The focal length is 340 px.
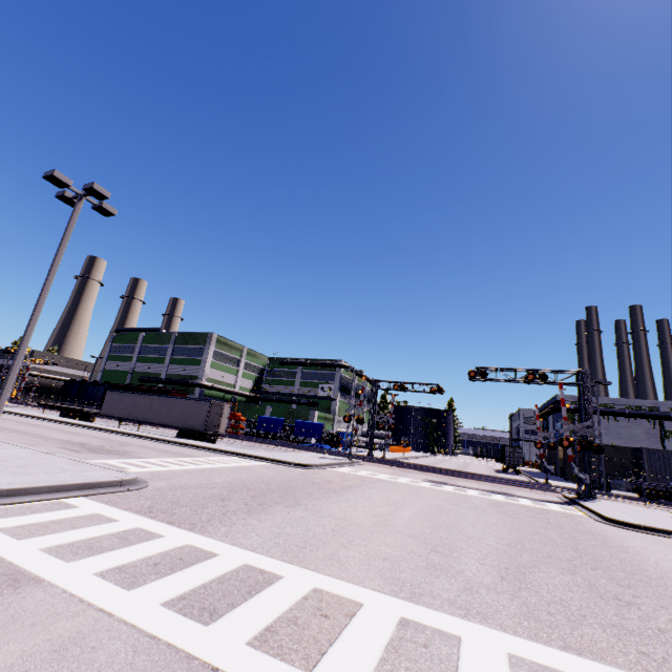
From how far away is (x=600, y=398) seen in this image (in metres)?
42.7

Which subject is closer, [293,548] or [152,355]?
[293,548]

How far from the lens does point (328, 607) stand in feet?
16.1

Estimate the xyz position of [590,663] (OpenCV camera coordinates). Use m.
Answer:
(3.32, 4.26, 4.38)

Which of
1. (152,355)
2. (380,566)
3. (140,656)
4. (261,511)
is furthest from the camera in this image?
(152,355)

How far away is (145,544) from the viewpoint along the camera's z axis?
630 cm

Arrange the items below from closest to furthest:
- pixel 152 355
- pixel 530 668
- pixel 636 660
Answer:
pixel 530 668 → pixel 636 660 → pixel 152 355

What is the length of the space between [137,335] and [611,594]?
68586 mm

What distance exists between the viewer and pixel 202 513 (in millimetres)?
8695

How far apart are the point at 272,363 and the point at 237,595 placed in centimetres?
6333

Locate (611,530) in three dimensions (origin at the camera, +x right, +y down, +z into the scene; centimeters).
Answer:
(1134, 802, 1383)

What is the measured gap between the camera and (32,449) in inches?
526

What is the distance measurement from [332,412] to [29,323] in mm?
50303

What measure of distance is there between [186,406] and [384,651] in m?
30.8

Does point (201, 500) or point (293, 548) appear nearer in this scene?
point (293, 548)

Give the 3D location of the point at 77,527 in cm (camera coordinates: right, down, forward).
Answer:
(-515, 381, 668)

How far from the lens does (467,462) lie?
65562 millimetres

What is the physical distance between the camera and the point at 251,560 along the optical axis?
245 inches

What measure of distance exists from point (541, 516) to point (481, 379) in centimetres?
1387

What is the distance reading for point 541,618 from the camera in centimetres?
541

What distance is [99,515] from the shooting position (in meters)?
7.59

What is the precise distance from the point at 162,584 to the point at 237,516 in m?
4.15

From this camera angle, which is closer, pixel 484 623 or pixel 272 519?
pixel 484 623
